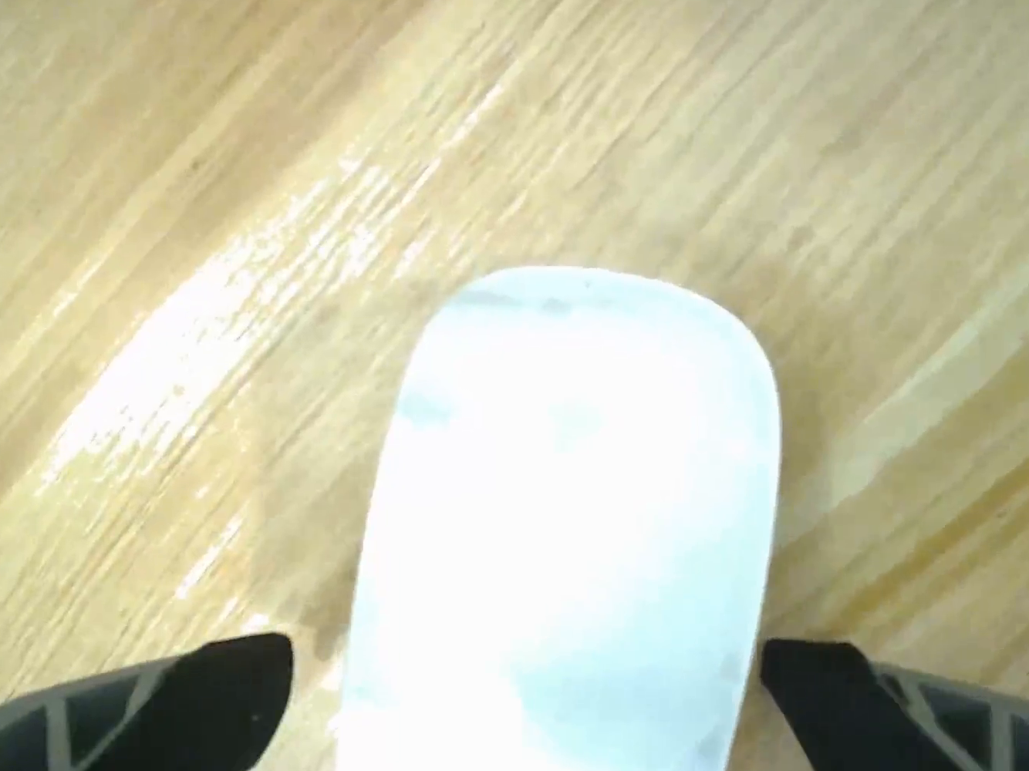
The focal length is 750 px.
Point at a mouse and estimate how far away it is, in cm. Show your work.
Pixel: (564, 605)
Edge pixels: (357, 574), (756, 640)
Apparent size = √((756 - 357)² + (640 - 574)²) = 404 px
Real size ≈ 5.9 cm
Depth = focal length × real size / apparent size = 750 × 5.9 / 404 = 11.0 cm
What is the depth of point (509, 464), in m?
0.106
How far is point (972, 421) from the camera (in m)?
0.113
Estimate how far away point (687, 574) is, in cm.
10.4
